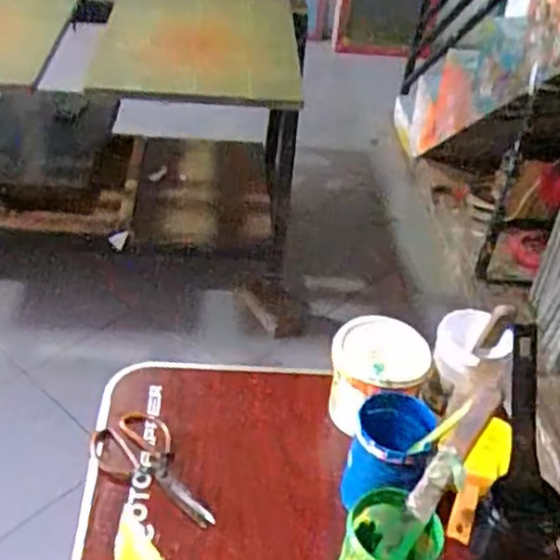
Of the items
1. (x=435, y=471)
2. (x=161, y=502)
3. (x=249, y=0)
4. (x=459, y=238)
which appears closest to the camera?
(x=435, y=471)

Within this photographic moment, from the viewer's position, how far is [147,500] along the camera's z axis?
0.91 m

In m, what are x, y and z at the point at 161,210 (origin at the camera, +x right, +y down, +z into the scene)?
(-0.377, -0.221, 2.304)

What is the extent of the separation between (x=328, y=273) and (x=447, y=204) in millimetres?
587

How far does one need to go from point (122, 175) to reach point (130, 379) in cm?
131.2

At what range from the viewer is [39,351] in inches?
86.83

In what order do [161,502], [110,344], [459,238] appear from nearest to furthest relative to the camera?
[161,502] → [110,344] → [459,238]

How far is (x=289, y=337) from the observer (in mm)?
2232

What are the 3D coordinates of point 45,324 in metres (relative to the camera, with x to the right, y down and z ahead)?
(-0.713, 0.136, 2.191)

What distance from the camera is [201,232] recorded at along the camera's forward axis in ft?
7.66

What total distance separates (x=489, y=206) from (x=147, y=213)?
1204 millimetres

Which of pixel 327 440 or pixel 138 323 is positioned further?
pixel 138 323

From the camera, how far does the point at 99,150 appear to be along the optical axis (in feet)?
7.40

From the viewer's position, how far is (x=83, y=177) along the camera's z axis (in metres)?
2.25

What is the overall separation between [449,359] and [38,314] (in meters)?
1.53

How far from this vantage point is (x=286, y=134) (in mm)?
2288

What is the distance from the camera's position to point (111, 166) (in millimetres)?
2255

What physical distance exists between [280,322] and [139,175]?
639mm

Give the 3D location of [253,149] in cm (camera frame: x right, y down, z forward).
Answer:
(-8.4, -41.8, 233.7)

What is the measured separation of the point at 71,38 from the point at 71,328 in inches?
34.24

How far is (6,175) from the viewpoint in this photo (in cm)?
222.5

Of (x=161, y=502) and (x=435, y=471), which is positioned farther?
(x=161, y=502)

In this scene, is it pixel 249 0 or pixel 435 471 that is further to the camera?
pixel 249 0
